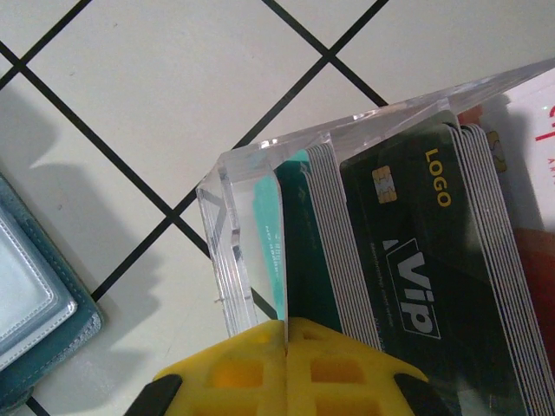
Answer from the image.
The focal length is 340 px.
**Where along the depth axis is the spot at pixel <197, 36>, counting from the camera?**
The depth is 15.5 centimeters.

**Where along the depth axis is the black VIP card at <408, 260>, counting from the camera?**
The depth is 10.2 centimeters.

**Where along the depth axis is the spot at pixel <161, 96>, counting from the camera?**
The depth is 15.4 centimeters.

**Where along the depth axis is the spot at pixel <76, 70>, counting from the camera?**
The depth is 15.5 centimeters.

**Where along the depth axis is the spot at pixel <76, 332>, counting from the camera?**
The depth is 14.3 centimeters.

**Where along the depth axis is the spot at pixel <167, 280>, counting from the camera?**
The depth is 14.9 centimeters.

